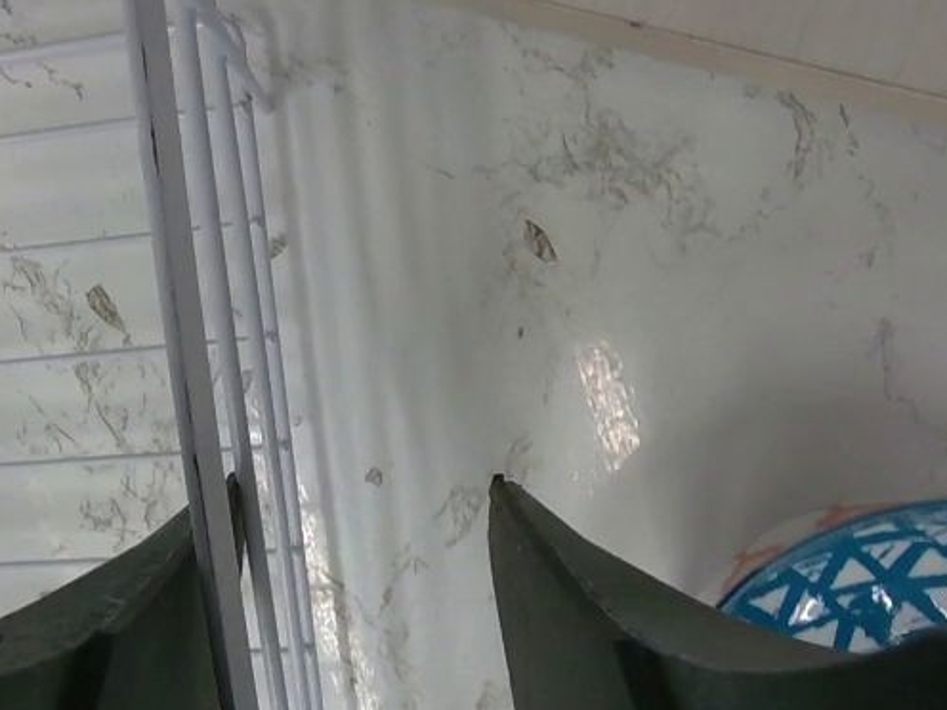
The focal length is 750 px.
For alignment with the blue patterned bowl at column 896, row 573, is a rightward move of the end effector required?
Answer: yep
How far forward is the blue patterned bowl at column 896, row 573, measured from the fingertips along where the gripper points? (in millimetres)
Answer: That'd be 6 mm.
